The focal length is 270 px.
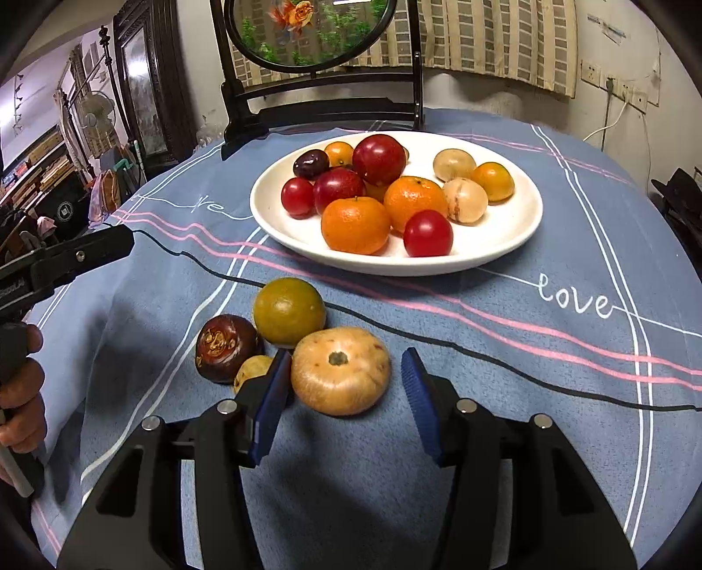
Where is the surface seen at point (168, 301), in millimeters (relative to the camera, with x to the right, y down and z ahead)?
(-145, 12, 183)

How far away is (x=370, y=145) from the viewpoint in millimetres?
172

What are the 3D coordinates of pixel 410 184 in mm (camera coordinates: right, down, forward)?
(42, -69, 169)

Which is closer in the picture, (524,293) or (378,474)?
(378,474)

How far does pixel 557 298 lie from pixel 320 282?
0.162 meters

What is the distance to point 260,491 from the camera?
0.311 ft

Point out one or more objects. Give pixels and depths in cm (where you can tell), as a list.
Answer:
- small yellow fruit [254,369]
- tan round fruit [340,370]: 10.9 cm
- black stand [315,109]: 39.2 cm
- white oval plate [504,245]: 13.2 cm
- green-yellow fruit [290,311]: 12.9 cm
- dark brown fruit [226,346]: 13.0 cm

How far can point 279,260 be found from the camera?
19.5 cm

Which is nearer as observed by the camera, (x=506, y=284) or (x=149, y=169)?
(x=506, y=284)

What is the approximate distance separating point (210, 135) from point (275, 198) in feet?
4.738

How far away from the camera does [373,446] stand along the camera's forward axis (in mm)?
107

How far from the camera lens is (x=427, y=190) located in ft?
0.544

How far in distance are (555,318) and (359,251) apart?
0.134m

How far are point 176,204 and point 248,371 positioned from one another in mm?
312

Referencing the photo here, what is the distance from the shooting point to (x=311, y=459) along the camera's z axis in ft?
0.347

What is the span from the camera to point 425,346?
0.136 meters

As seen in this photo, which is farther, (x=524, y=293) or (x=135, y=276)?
(x=135, y=276)

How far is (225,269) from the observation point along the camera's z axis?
20.0cm
